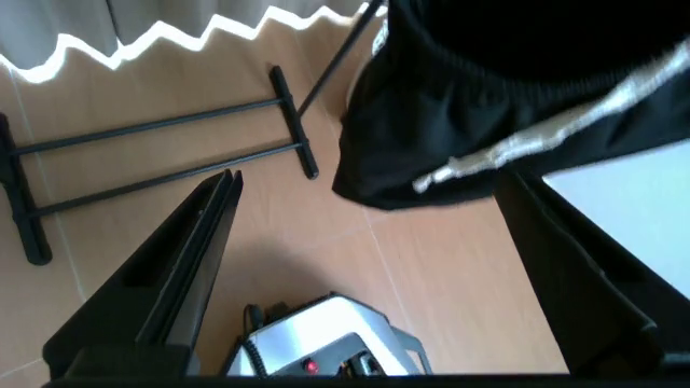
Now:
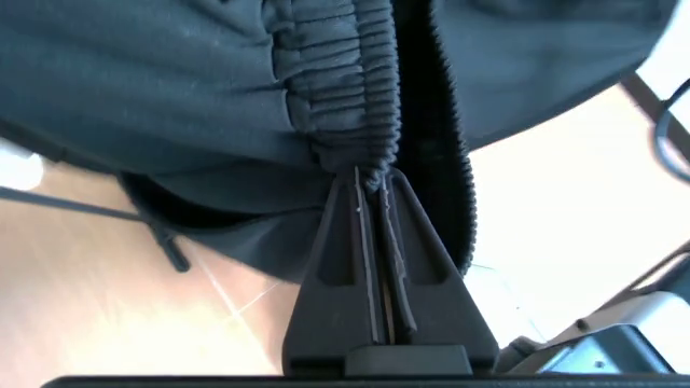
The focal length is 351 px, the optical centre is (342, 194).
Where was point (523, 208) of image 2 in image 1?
[441, 284]
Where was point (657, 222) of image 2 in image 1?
[539, 324]
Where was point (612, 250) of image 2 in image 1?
[504, 342]
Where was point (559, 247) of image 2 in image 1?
[463, 329]
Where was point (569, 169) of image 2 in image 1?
[484, 258]
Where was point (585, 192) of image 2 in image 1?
[492, 282]
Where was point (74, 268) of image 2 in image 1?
out of view
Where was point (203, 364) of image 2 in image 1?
out of view
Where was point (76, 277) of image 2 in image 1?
out of view
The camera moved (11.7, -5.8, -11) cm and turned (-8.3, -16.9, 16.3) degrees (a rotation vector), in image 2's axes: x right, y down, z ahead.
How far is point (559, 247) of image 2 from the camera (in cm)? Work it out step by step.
Same point in image 1: (463, 329)
Lens distortion: small
With the camera's turn undone = (463, 329) rotated by (8.3, 16.9, -16.3) degrees = (620, 232)
Disparity in x = 620 - 559 = 61 px
Pixels from centre = 620 - 342 = 278 px
Depth = (focal length × move right - pixels from centre × move ahead) / disparity = (351 × 11.7 - 278 × (-11)) / 61 = (4106.7 - (-3058)) / 61 = 7164.7 / 61 = 117.5 cm
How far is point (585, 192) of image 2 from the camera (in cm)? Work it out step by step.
Same point in image 1: (492, 282)
Lens distortion: small
With the camera's turn undone = (492, 282) rotated by (8.3, 16.9, -16.3) degrees = (647, 172)
Disparity in x = 647 - 585 = 62 px
Pixels from centre = 647 - 342 = 305 px
Depth = (focal length × move right - pixels from centre × move ahead) / disparity = (351 × 11.7 - 305 × (-11)) / 62 = (4106.7 - (-3355)) / 62 = 7461.7 / 62 = 120.3 cm
